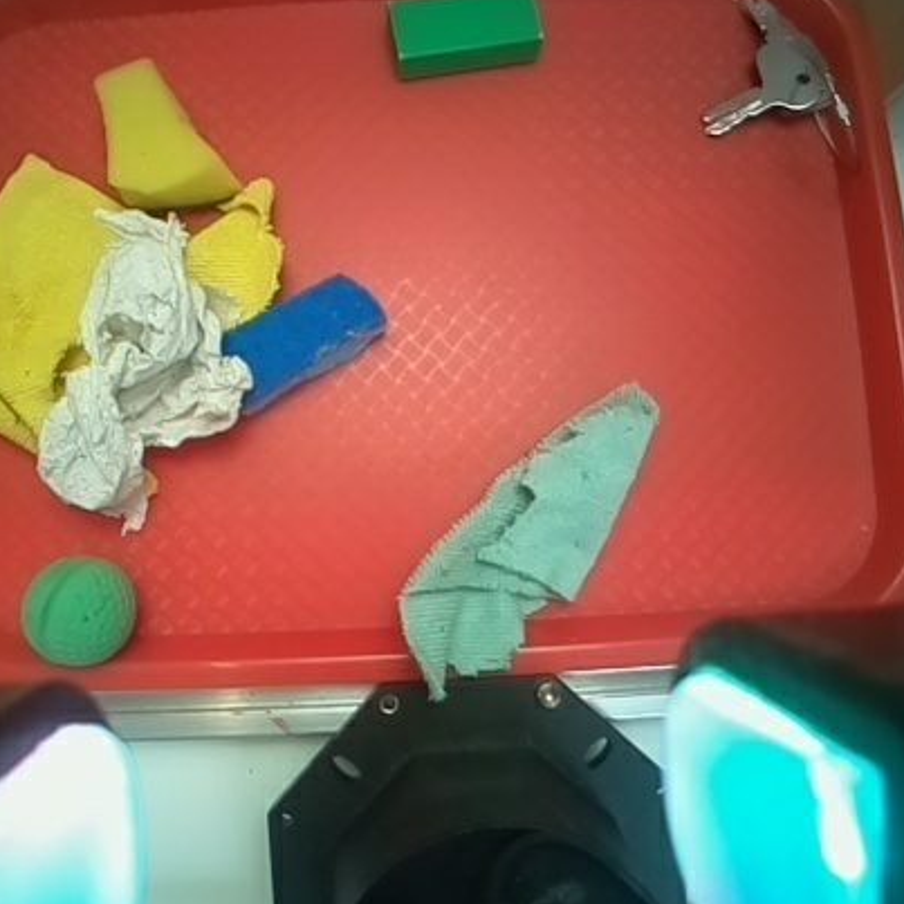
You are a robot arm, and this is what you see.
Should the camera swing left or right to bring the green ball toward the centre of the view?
left

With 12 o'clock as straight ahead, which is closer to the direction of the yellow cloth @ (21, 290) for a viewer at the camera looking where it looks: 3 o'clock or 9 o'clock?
9 o'clock

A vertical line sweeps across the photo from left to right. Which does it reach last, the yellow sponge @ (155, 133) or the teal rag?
the teal rag

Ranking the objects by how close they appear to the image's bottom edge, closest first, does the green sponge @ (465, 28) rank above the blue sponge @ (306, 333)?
no

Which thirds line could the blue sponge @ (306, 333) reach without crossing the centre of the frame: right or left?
left

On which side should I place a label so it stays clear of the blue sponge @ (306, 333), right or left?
right

